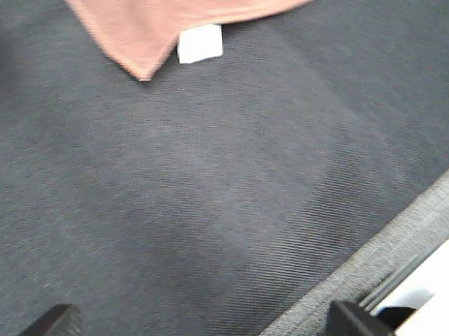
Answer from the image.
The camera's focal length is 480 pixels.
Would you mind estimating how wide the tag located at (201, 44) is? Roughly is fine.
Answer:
4 cm
